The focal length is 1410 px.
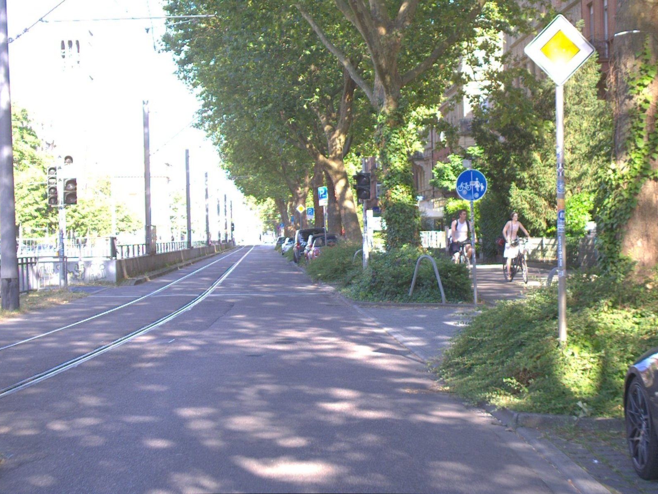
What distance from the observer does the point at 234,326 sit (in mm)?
25007

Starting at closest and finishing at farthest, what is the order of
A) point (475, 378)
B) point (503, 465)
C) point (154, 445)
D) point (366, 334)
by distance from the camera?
point (503, 465)
point (154, 445)
point (475, 378)
point (366, 334)

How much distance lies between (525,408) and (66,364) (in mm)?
7670

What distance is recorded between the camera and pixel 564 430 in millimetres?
10428

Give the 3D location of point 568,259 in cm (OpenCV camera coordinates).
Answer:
(756, 39, 4469)

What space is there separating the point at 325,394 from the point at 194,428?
8.74ft

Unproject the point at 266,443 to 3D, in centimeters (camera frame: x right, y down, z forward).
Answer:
(-47, 145, 1048)

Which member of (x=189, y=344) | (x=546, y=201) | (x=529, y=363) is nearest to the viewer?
(x=529, y=363)

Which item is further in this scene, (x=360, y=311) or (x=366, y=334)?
(x=360, y=311)

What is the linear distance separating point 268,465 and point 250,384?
17.9 feet

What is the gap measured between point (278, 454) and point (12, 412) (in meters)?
3.58

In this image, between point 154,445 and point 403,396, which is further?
point 403,396

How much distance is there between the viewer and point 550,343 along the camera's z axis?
12.0 metres

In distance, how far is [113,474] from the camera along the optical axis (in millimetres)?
9219

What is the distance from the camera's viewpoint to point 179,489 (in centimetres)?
855

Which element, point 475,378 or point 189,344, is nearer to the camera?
point 475,378

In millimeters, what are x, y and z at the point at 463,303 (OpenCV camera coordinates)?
(2617, 1081, 27411)

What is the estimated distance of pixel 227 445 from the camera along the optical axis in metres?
10.4

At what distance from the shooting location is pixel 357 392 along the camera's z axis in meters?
14.1

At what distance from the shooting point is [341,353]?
61.5 feet

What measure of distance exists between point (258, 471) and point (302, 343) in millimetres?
11350

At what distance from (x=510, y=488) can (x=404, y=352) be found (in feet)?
34.5

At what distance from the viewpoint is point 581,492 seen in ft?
28.0
